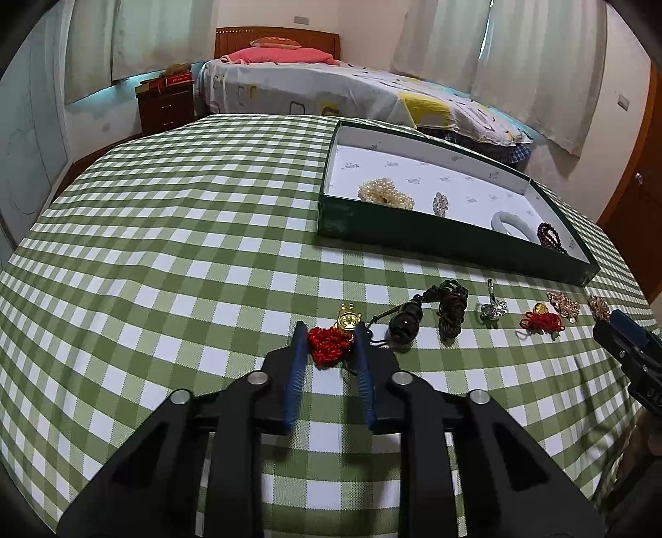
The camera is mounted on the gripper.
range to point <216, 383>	11 cm
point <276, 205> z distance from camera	21 cm
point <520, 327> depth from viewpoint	15 cm
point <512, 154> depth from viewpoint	111 cm
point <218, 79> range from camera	124 cm
